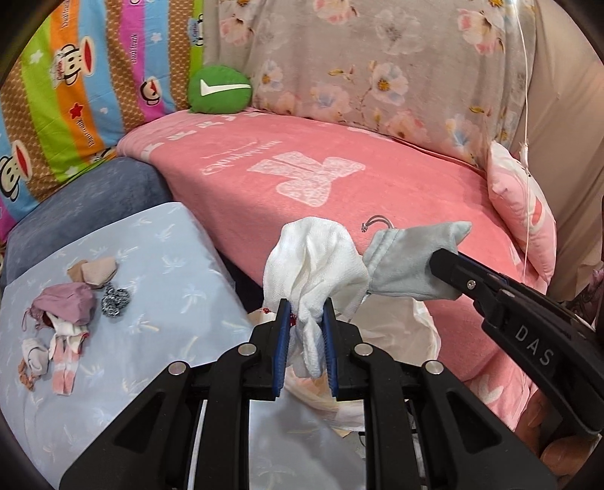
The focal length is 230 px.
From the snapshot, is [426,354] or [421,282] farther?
[426,354]

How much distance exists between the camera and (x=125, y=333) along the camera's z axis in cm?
23.8

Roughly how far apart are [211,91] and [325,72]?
58.2 centimetres

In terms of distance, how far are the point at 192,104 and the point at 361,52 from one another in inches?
34.18

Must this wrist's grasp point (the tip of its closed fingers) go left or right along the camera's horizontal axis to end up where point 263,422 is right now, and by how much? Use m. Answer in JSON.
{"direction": "left", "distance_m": 0.047}

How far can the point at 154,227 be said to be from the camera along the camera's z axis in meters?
0.404

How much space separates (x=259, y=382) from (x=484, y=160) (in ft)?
3.301

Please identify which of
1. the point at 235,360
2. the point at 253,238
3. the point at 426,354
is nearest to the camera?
the point at 235,360

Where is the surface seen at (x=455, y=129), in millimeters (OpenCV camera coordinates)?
(560, -444, 662)

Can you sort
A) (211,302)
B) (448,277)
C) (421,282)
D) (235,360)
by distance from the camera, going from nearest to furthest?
(235,360) → (448,277) → (421,282) → (211,302)

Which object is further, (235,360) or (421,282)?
(421,282)

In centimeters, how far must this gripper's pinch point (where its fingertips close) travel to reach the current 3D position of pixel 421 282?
8.1

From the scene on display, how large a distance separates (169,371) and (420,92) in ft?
3.173

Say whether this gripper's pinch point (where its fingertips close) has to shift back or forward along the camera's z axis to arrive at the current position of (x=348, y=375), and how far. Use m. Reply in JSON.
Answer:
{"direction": "back", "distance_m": 0.063}

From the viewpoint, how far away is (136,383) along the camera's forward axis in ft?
0.634

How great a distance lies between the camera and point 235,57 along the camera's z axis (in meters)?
0.888

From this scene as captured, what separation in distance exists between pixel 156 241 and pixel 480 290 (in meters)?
0.475

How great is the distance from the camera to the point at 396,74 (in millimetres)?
645

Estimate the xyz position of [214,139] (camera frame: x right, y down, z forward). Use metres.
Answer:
(-0.310, -0.357, 0.670)

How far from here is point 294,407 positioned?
214 millimetres

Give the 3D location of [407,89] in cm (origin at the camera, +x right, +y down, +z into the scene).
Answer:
(37.6, -59.0, 66.2)

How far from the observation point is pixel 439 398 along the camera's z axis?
51 millimetres

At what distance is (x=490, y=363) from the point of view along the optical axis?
307 millimetres

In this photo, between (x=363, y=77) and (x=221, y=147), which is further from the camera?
(x=363, y=77)

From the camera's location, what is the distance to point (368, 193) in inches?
19.39

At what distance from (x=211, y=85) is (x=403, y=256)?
1251 mm

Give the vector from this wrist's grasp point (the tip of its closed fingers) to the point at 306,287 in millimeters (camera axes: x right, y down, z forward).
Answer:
(0, -14, -14)
